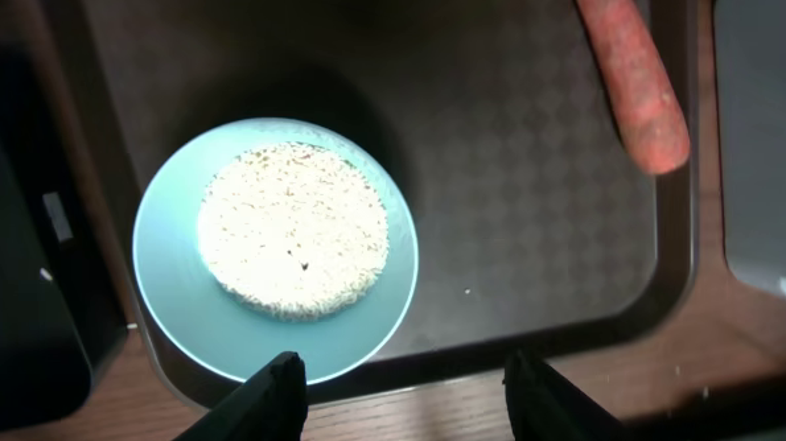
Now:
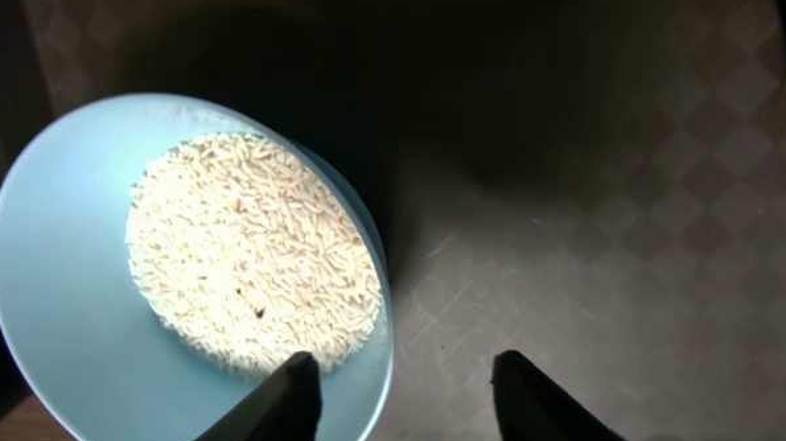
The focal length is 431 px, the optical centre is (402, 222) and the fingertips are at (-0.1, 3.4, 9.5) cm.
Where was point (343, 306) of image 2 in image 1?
[363, 252]
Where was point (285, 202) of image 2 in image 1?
[321, 185]
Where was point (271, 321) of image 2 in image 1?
[313, 271]
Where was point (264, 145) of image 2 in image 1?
[305, 148]
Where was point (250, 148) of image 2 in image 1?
[294, 151]
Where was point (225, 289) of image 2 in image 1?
[279, 252]
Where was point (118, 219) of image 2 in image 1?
[195, 211]
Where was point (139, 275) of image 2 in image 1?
[207, 252]
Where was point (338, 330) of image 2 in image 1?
[361, 270]
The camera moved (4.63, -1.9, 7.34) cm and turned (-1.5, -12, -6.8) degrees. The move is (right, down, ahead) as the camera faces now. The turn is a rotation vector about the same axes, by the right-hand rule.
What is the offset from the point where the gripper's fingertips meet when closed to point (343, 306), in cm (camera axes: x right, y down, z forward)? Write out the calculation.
Match in image 1: (363, 252)
Lens distortion: small
Corrected for the turn = (363, 252) rotated by (1.5, 12, 6.8) degrees = (451, 241)
Shift in x = 451 − 343 = 108 px
Pixels from centre = 451 − 402 = 49 px
Depth = (focal length × move right − pixels from centre × move ahead) / shift = (431 × 4.63 − 49 × 7.34) / 108 = (1995.53 − 359.66) / 108 = 1635.87 / 108 = 15.1 cm
Right of the camera = (x − centre x) × depth / focal length = (343 − 402) × 15.1 / 431 = -2.1 cm
Down from the camera = (y − centre y) × depth / focal length = (306 − 222) × 15.1 / 431 = 2.9 cm
Offset = (right, down, depth) − fingertips = (-2.1, 2.9, 15.1) − (-0.1, 3.4, 9.5) = (-2.0, -0.5, 5.6) cm
Between the fingers? no
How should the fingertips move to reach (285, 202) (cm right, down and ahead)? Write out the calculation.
Match in image 1: (321, 185)
Lens distortion: small
Corrected for the turn = (321, 185) rotated by (1.5, 12, 6.8) degrees = (417, 170)
Shift in x = 417 − 285 = 132 px
Pixels from centre = 417 − 402 = 15 px
Depth = (focal length × move right − pixels from centre × move ahead) / shift = (431 × 4.63 − 15 × 7.34) / 132 = (1995.53 − 110.1) / 132 = 1885.43 / 132 = 14.3 cm
Right of the camera = (x − centre x) × depth / focal length = (285 − 402) × 14.3 / 431 = -3.9 cm
Down from the camera = (y − centre y) × depth / focal length = (202 − 222) × 14.3 / 431 = -0.7 cm
Offset = (right, down, depth) − fingertips = (-3.9, -0.7, 14.3) − (-0.1, 3.4, 9.5) = (-3.8, -4.1, 4.8) cm
Between the fingers? no
